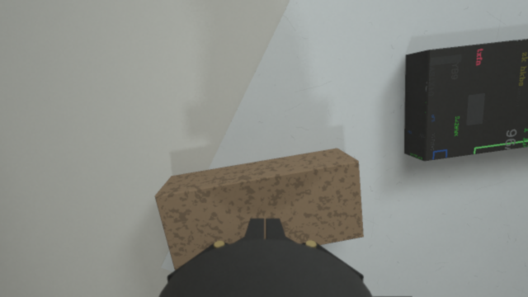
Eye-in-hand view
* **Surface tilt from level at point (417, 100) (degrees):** 90 deg
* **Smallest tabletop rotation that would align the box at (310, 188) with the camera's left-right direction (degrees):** 9 deg
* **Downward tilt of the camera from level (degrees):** 76 deg
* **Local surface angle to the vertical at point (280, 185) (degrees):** 90 deg
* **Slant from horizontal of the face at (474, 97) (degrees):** 0 deg
